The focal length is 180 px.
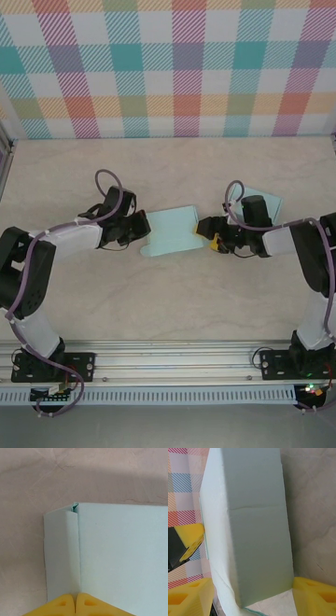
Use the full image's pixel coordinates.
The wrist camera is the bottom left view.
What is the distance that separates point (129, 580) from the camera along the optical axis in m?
0.10

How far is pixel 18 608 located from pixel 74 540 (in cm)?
6.5

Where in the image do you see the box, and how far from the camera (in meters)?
[144, 564], 0.110 meters

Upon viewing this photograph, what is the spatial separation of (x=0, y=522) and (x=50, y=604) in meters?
0.06

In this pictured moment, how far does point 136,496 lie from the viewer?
0.17 meters

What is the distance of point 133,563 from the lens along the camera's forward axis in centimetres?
10.6

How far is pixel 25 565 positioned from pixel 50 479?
2.44 inches

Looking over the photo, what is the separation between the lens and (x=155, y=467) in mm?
191

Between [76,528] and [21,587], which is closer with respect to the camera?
[76,528]

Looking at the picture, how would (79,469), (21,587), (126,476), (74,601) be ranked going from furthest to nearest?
(126,476) > (79,469) > (21,587) > (74,601)

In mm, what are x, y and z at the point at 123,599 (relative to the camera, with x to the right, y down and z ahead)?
(23, 39, 103)

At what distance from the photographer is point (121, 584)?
10.2 centimetres

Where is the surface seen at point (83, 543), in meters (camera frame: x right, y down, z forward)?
(0.000, 0.006, 0.090)

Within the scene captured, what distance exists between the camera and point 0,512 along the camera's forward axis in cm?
10.6

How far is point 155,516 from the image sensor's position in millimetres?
115

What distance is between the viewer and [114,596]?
0.329ft

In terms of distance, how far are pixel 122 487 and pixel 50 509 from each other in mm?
74

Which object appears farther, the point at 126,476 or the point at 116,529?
the point at 126,476
